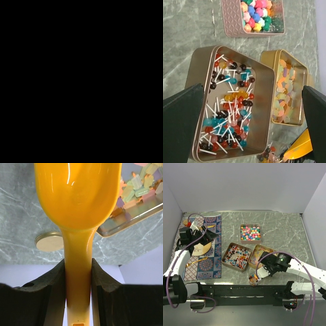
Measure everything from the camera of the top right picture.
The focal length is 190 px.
Checking: how far is the pink tin located at (227, 3) from my camera right now? No need to be exact. Don't use digits.
Answer:
thirty-eight centimetres
gripper to the pink tin located at (227, 3): go left or go right?
Answer:
left
